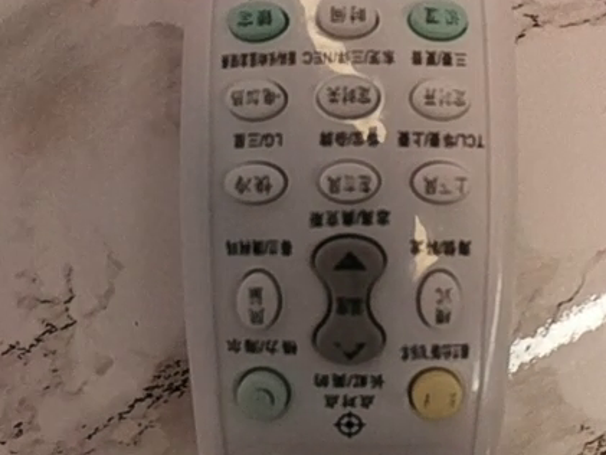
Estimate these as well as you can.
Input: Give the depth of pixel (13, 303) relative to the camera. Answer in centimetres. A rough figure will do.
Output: 9 centimetres
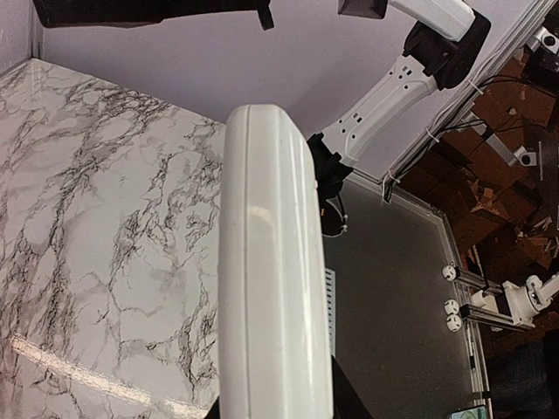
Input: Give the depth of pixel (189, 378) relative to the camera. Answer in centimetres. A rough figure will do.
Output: 30 centimetres
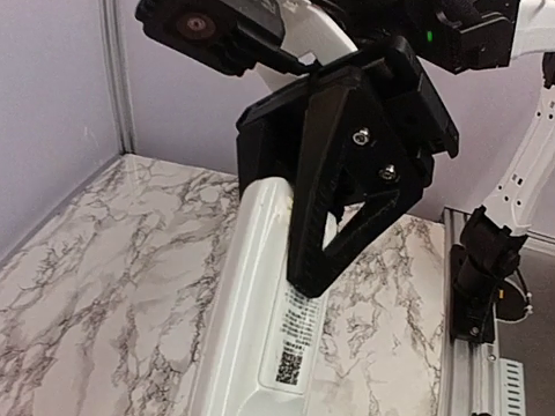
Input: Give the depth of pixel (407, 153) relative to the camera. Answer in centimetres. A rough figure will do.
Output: 17 centimetres
